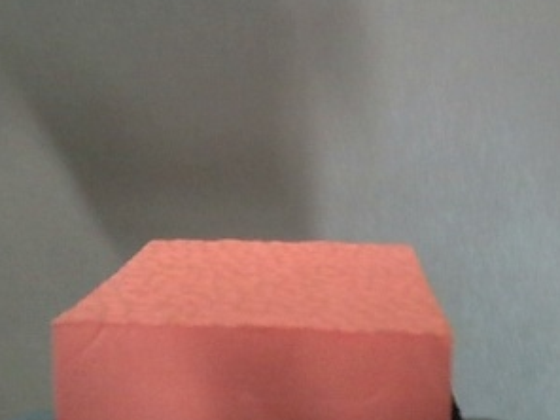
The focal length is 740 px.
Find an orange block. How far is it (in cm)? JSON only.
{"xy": [252, 390], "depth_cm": 10.5}
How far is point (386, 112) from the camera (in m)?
0.228
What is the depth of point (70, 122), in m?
0.225
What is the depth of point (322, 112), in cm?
22.7
